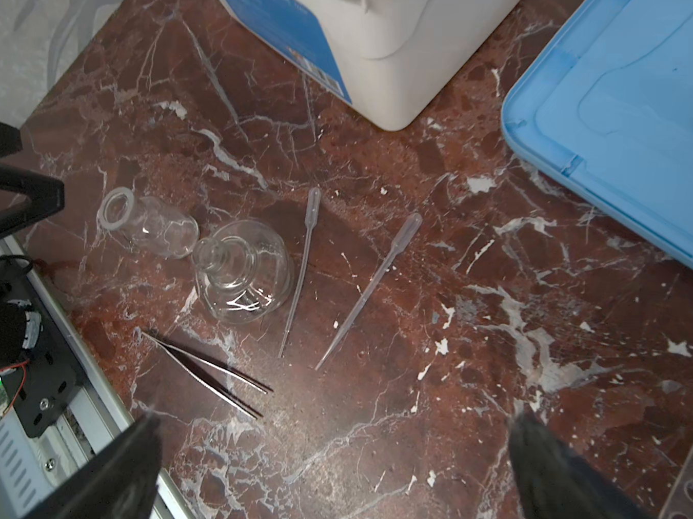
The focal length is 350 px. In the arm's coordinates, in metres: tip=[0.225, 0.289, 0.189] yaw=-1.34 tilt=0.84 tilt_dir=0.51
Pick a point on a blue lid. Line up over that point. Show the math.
Blue lid: at (670, 108)
Spot straight below the gripper: (401, 384)
Gap right in the picture ~ 0.207 m
Gap up in the picture ~ 0.177 m
Picture right, in the arm's axes = (cos(yaw), sin(yaw)) = (cos(-1.34), sin(-1.34)) = (0.229, -0.973)
Picture up, in the arm's axes = (-sin(yaw), cos(yaw)) = (0.973, 0.229)
Move = gap right * picture right + gap up * picture up = 0.207 * (0.229, -0.973) + 0.177 * (0.973, 0.229) = (0.220, -0.161) m
Target = tip + move = (0.225, 0.289) + (0.220, -0.161) = (0.445, 0.128) m
Length of the move = sqrt(0.220**2 + (-0.161)**2) = 0.273 m
Lined up before moving (within 0.02 m)? 0.273 >= 0.02, so no
